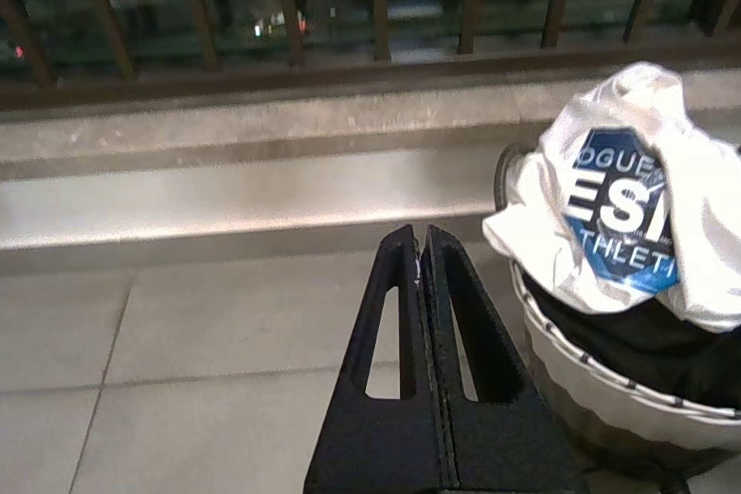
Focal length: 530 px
- Which way should the black garment at (x=730, y=368) slide to reach the nearer side edge of the photo, left or right?
- right
- Which half, bottom or top, does the laundry basket at (x=650, y=433) occupy after the frame is given a three-quarter turn anticlockwise?
- bottom
